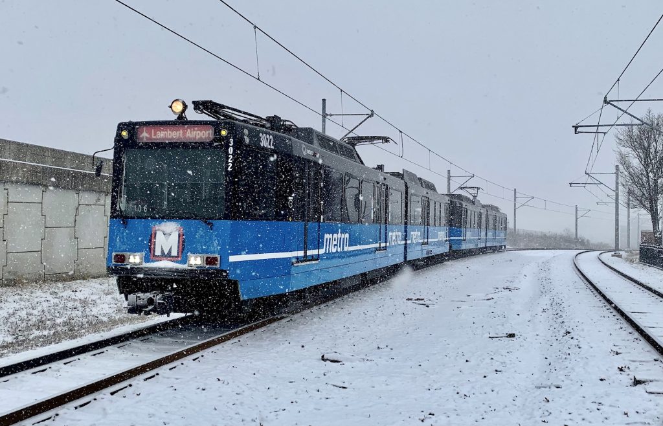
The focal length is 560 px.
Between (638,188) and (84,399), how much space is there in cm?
3699

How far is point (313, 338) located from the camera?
7875mm

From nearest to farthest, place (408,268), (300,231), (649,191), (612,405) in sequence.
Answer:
(612,405), (300,231), (408,268), (649,191)

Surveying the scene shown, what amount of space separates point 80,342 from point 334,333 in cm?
343

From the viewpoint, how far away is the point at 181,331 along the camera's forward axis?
8258 mm

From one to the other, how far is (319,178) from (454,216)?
17527 mm

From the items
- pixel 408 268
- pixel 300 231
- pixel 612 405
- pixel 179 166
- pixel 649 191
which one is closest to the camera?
pixel 612 405

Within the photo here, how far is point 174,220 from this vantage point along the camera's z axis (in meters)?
7.82

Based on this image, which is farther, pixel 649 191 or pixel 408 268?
pixel 649 191

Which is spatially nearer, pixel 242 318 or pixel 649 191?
pixel 242 318

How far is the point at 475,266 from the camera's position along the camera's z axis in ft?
76.2

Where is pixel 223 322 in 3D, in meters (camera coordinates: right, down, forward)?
(-1.74, 1.76, 9.09)

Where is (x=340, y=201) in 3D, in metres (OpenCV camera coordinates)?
(0.19, -0.23, 11.33)

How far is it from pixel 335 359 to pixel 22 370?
3325 millimetres

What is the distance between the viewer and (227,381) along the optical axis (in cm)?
567

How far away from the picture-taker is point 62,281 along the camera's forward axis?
43.5 ft

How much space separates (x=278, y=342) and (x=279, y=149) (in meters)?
2.96

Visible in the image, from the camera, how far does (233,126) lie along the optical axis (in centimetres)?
786

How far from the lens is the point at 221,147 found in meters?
7.90

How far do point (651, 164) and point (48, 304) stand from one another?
34633mm

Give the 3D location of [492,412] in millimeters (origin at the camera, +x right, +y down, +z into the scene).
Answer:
(1399, 1731, 4902)

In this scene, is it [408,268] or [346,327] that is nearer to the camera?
[346,327]

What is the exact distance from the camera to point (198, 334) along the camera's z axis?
804cm
